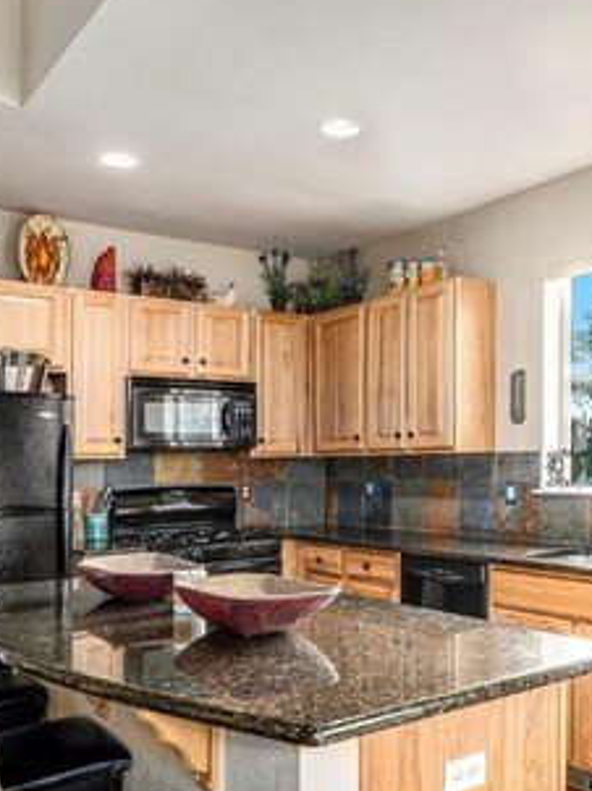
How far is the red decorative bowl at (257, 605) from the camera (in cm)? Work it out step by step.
Edges: (174, 591), (341, 591)
Real span ≈ 34.9 cm
Span in pixels = 341 - 174 = 167 px
Focal length ≈ 840 px
Depth = focal length · real span / span in pixels = 840 · 34.9 / 167 = 175.5 cm
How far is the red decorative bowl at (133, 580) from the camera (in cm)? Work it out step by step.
Edges: (82, 579), (204, 571)
Real span ≈ 33.1 cm
Span in pixels = √((204 - 82)² + (579 - 571)²) = 122 px
Depth = focal length · real span / span in pixels = 840 · 33.1 / 122 = 227.9 cm
